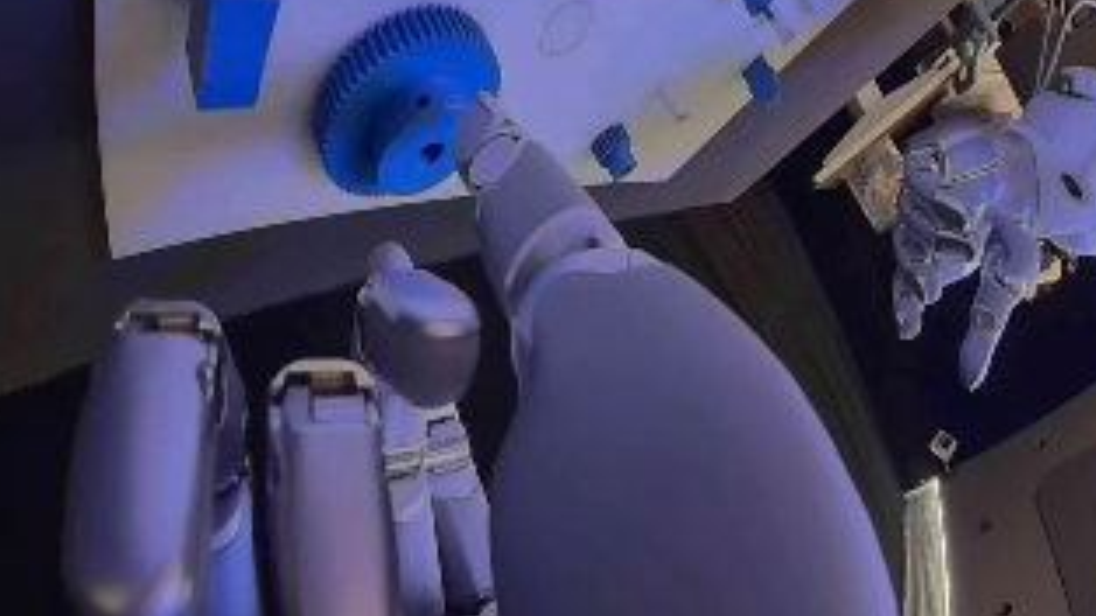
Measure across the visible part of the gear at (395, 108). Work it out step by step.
True span ≈ 5.2 cm
Edge pixels: (351, 189), (451, 9)
Span in the image = √((451 − 351)² + (189 − 9)²) = 206 px
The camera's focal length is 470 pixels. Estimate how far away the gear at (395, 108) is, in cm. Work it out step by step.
Depth = focal length × true span / span in the image = 470 × 5.2 / 206 = 11.9 cm
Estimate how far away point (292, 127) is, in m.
0.127
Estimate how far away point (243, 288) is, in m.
0.184
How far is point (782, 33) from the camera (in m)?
0.220
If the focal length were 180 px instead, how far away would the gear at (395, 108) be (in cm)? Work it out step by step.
Depth = focal length × true span / span in the image = 180 × 5.2 / 206 = 4.5 cm
